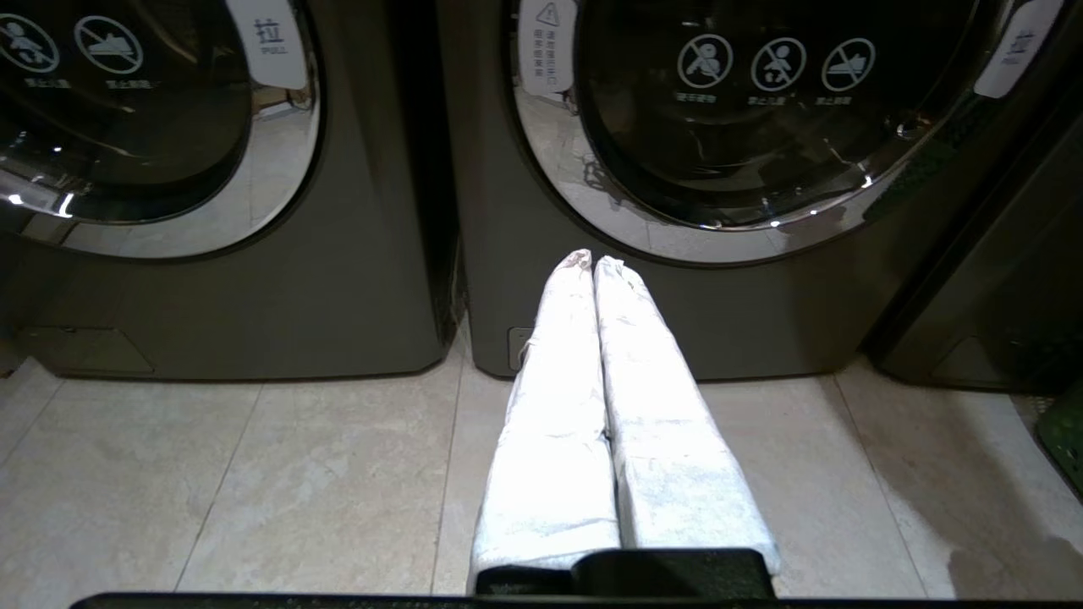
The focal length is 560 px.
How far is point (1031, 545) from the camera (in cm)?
78.5
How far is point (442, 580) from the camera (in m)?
0.740
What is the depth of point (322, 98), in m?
0.571
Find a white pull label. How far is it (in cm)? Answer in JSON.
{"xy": [554, 64], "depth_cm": 53.5}
